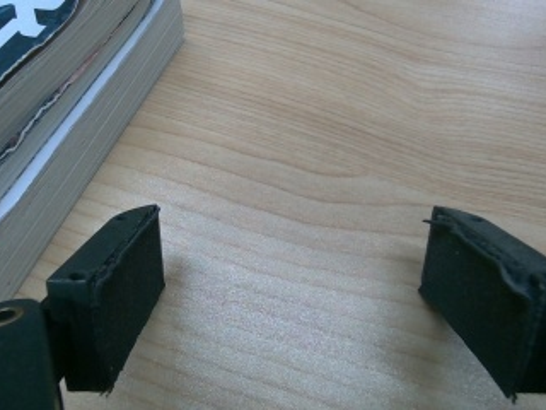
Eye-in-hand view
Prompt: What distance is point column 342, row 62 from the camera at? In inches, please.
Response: 6

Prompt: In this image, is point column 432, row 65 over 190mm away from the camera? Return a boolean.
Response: False

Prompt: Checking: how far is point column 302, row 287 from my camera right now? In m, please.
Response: 0.10

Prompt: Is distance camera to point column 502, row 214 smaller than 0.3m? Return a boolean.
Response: True

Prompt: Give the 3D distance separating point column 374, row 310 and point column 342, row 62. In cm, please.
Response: 10

